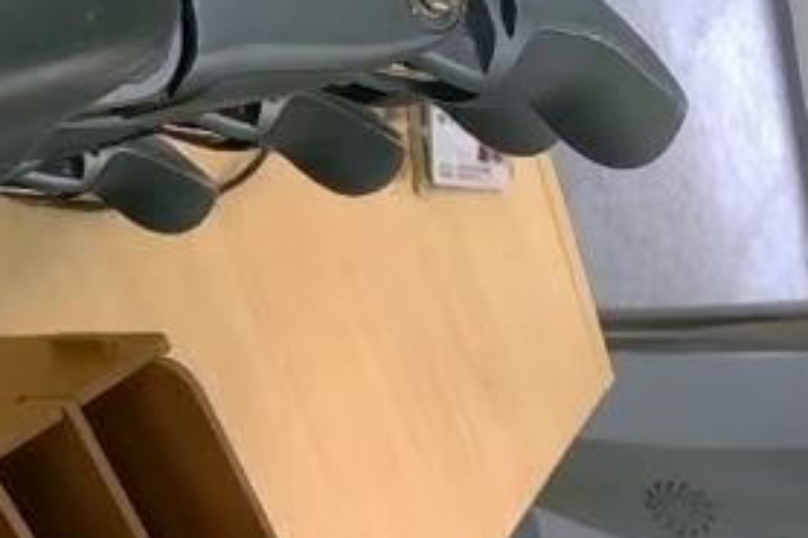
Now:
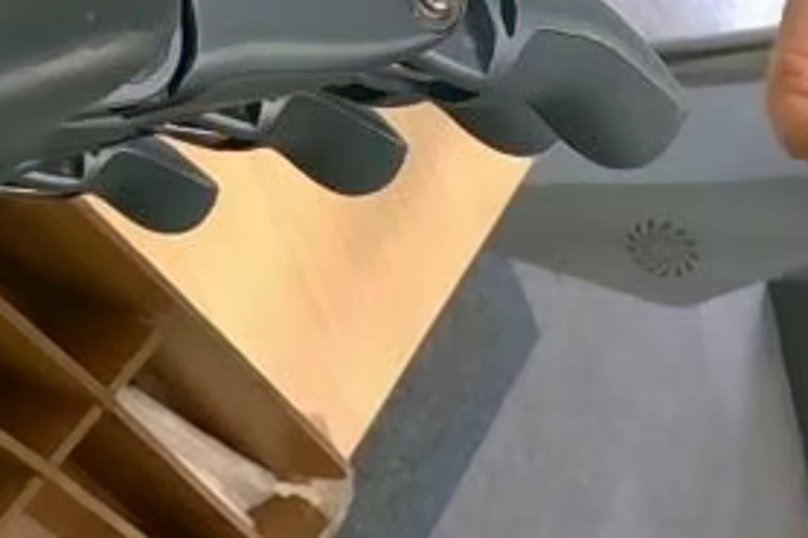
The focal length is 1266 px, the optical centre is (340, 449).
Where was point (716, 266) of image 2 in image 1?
[730, 527]
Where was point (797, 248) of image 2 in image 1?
out of view
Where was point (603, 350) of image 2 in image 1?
out of view
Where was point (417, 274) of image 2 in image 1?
out of view
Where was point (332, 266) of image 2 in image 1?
out of view
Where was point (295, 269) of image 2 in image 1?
out of view
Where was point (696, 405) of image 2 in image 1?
out of view
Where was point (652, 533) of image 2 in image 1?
out of view
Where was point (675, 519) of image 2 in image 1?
out of view
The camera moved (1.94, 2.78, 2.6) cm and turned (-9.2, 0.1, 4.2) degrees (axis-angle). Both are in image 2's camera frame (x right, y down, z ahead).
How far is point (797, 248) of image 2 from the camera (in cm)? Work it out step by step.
In image 1: out of view, so can't triangulate
Estimated depth ≈ 121.2 cm
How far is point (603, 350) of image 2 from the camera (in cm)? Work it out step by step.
In image 1: out of view, so can't triangulate
Estimated depth ≈ 214.8 cm
